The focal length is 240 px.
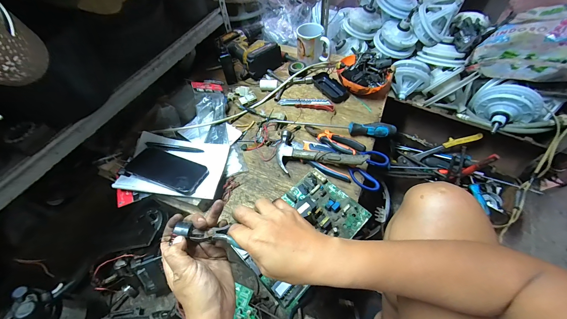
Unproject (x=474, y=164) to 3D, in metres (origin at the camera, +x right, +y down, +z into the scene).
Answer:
(0.559, 0.015, 0.707)

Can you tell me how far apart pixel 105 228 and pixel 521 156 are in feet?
4.083

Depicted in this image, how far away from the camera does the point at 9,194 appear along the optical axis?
0.510 metres

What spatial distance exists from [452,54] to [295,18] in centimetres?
56.3

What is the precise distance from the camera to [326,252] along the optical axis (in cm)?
27.5

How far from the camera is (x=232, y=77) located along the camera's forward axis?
74.3cm

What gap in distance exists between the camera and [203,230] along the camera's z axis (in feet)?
0.987

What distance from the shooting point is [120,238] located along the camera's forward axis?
72.3 centimetres

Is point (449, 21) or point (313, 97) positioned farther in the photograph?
point (449, 21)

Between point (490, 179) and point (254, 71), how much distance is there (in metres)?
0.795

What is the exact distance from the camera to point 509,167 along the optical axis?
0.767 metres

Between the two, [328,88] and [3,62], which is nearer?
[3,62]

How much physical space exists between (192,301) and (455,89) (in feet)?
2.738

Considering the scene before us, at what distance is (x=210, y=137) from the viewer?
24.43 inches

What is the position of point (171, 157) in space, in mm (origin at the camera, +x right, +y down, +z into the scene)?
(-255, -5, 552)

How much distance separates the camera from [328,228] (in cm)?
48.2

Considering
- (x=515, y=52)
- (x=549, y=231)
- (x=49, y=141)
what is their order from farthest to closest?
(x=549, y=231) > (x=515, y=52) > (x=49, y=141)

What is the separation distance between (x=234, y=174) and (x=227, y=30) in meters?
0.620

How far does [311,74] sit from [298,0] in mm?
425

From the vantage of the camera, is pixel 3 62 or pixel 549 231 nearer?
pixel 3 62

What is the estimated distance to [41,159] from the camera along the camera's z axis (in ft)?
1.764

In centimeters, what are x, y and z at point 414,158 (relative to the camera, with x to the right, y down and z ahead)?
(44.3, -0.5, 81.6)

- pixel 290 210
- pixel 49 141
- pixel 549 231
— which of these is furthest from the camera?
pixel 549 231
